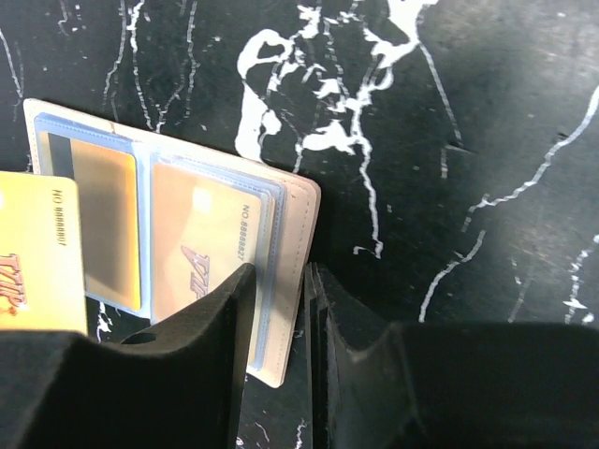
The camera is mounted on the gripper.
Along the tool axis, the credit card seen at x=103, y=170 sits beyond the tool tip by 2 in.
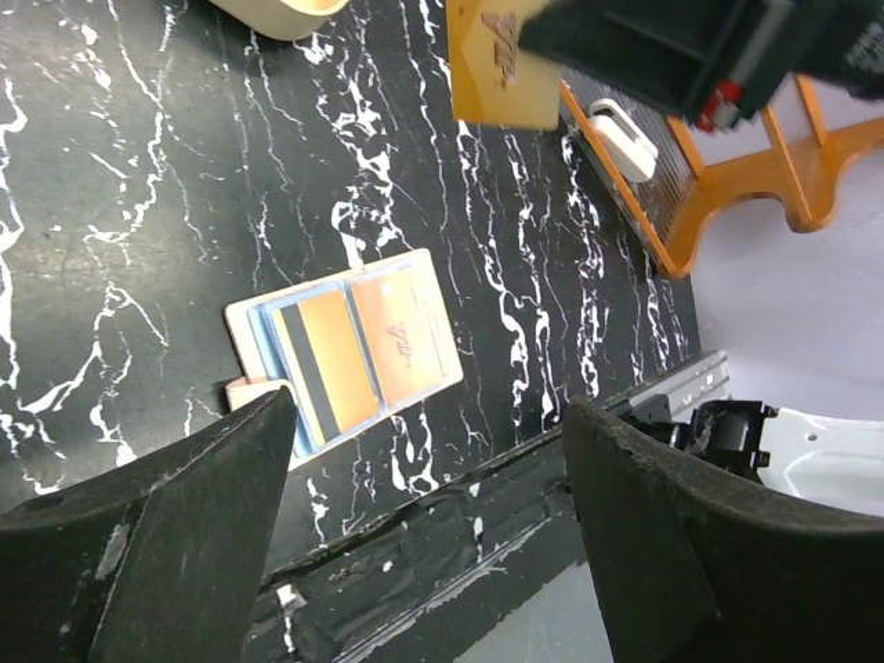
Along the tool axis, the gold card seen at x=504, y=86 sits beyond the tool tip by 7 in.
